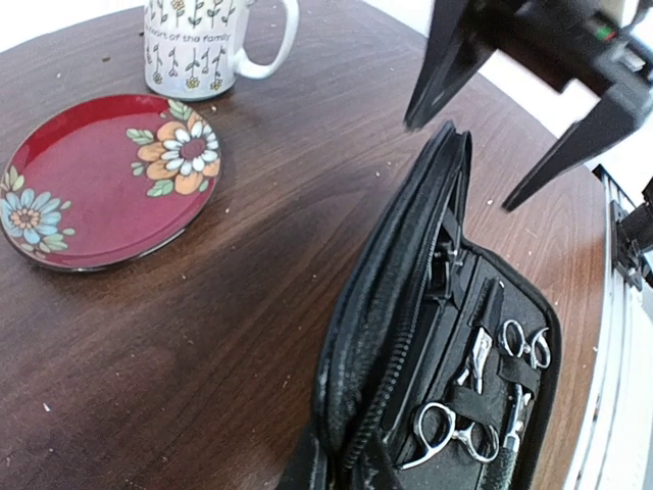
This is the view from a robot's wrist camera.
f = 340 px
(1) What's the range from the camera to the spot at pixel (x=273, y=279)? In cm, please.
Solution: 20.0
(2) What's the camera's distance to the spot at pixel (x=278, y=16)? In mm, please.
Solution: 412
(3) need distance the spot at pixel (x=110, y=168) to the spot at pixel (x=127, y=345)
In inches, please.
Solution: 4.7
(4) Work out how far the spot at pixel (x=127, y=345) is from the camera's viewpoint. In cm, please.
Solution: 15.1
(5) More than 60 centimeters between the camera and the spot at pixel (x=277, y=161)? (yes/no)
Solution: No.
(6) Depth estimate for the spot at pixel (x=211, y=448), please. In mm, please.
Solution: 140
